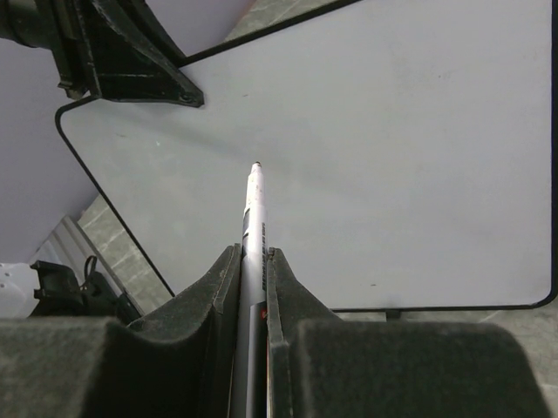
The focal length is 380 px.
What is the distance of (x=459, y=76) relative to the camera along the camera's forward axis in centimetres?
25.1

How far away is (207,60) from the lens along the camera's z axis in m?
0.29

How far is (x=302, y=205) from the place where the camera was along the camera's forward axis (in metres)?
0.36

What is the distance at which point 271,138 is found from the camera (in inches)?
12.53

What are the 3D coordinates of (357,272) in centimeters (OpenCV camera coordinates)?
(8.0, 6.5, 39.2)

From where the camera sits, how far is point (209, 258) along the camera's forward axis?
434 millimetres

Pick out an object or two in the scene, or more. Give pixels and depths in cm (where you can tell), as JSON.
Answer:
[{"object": "whiteboard", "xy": [381, 130], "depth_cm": 29.0}, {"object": "marker", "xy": [252, 209]}]

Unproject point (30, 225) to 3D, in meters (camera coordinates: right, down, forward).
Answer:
(-0.494, 0.034, 0.734)

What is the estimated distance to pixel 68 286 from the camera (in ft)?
1.65

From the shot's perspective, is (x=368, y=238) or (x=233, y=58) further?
(x=368, y=238)

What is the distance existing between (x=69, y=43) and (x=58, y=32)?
1.2cm

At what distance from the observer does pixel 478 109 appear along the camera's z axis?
0.26 meters

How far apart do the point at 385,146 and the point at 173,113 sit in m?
0.18

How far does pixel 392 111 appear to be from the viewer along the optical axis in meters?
0.28

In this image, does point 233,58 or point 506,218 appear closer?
point 233,58

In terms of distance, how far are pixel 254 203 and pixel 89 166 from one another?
0.31 meters

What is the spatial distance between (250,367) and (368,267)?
31.0 cm

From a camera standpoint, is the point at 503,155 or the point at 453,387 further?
the point at 503,155
